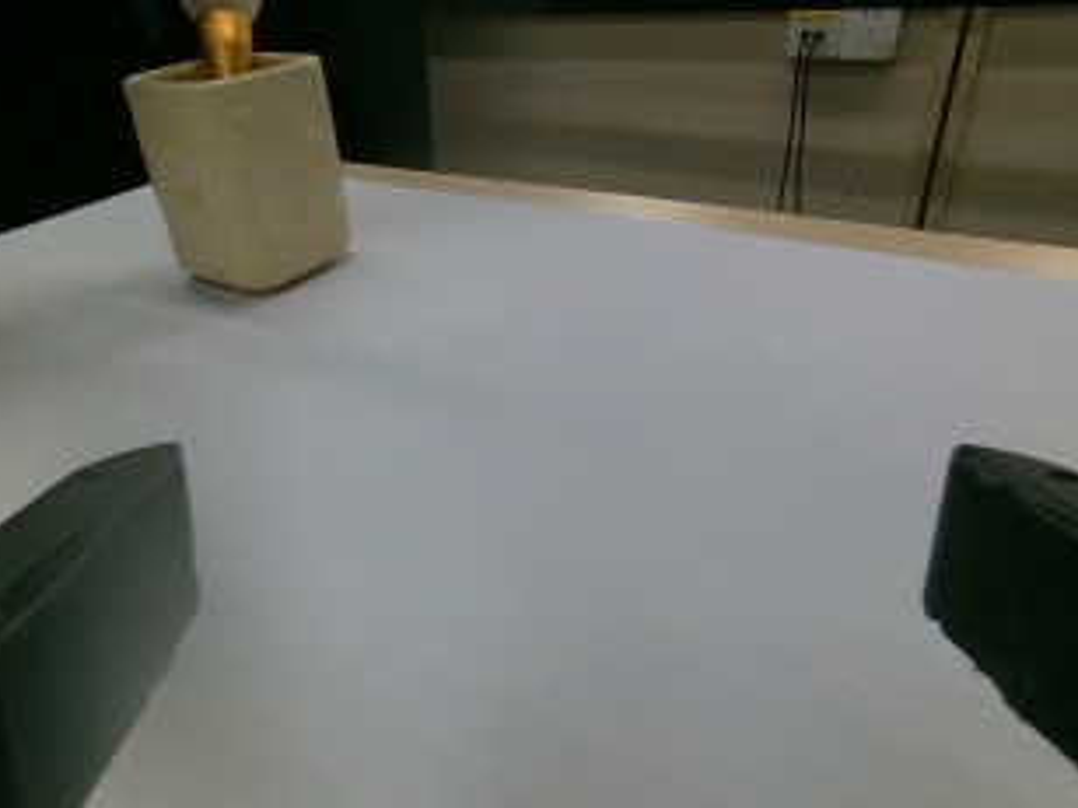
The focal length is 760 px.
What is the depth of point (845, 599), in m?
0.201
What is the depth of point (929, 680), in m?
0.178
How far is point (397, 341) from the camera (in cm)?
35.2
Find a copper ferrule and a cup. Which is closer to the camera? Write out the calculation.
Copper ferrule: at (236, 54), depth ≈ 40.6 cm
Cup: at (236, 131), depth ≈ 36.0 cm
Depths: 36.0 < 40.6
Closer: cup
